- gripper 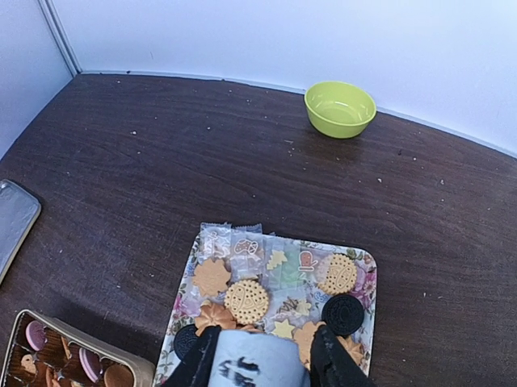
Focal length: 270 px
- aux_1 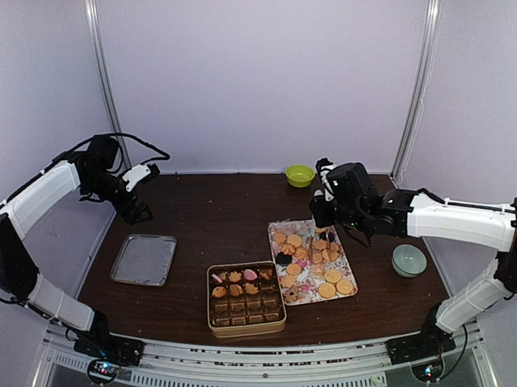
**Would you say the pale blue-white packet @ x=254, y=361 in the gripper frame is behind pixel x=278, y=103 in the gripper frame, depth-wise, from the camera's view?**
nope

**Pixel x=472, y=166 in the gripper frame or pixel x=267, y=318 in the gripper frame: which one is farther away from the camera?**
pixel x=472, y=166 in the gripper frame

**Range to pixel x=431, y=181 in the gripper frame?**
37.1 cm

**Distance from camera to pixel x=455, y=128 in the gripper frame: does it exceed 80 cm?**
nope

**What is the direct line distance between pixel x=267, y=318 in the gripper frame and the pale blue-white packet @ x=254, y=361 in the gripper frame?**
21.6 cm

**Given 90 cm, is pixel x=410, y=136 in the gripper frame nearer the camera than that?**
yep

